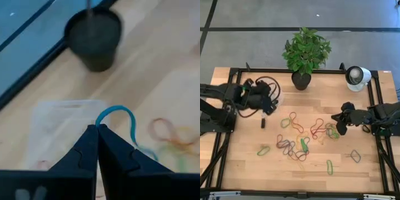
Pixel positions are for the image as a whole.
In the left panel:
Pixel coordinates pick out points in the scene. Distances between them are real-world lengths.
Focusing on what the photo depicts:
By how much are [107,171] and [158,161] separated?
0.29 metres

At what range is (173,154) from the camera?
1.135ft

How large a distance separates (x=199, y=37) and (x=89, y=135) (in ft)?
1.45

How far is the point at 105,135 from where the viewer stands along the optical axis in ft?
0.29

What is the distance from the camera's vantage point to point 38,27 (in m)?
1.70

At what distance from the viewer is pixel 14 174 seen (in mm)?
33

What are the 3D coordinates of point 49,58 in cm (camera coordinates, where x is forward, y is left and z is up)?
(45.3, 13.2, 10.9)

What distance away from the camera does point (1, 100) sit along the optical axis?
416mm

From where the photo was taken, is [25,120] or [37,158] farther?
[25,120]

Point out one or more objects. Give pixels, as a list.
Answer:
- clear bin (62, 120)
- blue rubber band (119, 107)

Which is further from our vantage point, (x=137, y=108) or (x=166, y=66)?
(x=166, y=66)

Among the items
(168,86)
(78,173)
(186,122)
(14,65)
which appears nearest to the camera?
(78,173)

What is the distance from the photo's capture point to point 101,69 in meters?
0.42

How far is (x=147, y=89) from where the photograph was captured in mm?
401

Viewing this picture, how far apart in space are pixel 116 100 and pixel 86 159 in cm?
33.8

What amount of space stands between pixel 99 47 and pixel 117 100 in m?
0.12

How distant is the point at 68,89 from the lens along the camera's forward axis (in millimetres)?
423

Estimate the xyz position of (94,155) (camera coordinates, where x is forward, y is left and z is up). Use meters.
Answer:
(0.068, 0.002, -0.021)
